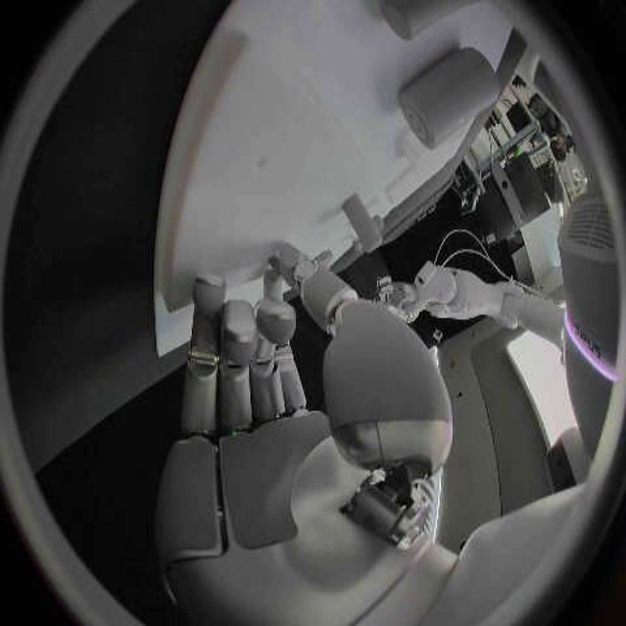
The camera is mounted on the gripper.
Question: Tell me the distance from the camera to pixel [459, 343]. Tell me briefly.
Answer: Depth: 210.3 cm.

Question: Estimate, in the real 3D scene, the distance from pixel [300, 133] to pixel [244, 281]. Answer in a sentence.
Answer: The distance is about 9.6 cm.

Question: Nearer to camera: pixel [458, 342], or pixel [318, 151]? Answer in a sentence.
Answer: I'd say pixel [318, 151].

